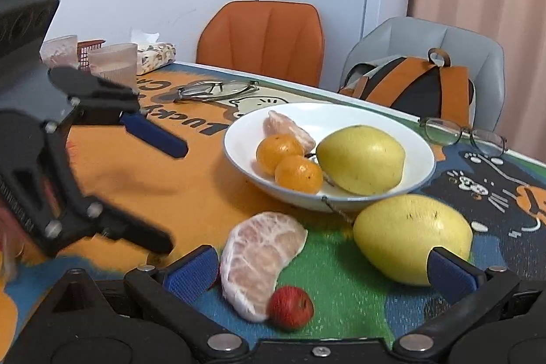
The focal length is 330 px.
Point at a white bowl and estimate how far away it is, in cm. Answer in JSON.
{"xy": [320, 118], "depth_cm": 39.3}
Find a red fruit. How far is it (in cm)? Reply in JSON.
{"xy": [291, 308], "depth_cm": 16.6}
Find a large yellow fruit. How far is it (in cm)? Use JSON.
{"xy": [398, 231], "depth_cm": 19.2}
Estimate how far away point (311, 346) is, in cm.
5.6
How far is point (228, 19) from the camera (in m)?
1.124
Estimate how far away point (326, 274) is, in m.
0.218
